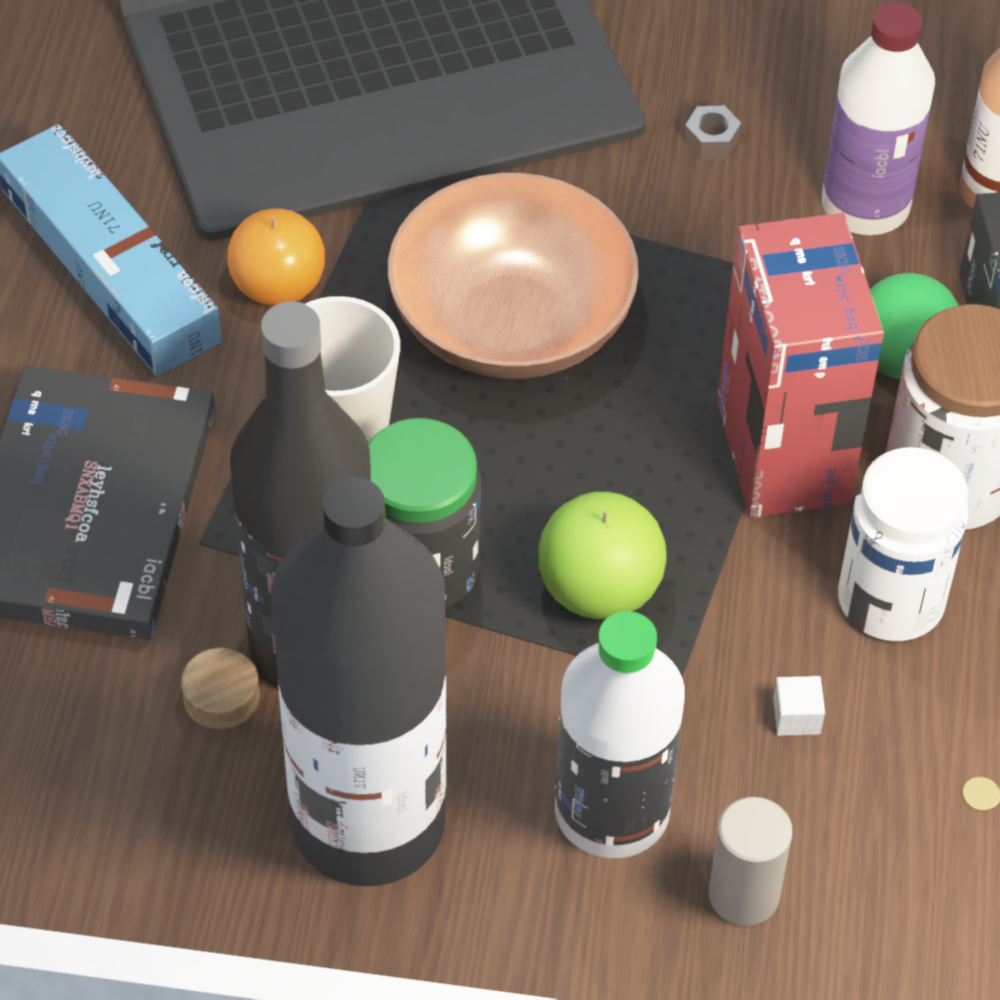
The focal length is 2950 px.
- farther from camera: the box @ <109, 250> or the spot at pixel <321, 790>? Format: JSON
- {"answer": "box @ <109, 250>"}
- Depth estimate for the cylinder @ <749, 860>, please. Measure in m. Format: JSON
- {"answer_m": 1.58}
- If I drew a straight line from the jar @ <432, 494> to the spot at pixel <162, 414>, how long would it be? Measure in m. Format: JSON
- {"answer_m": 0.23}
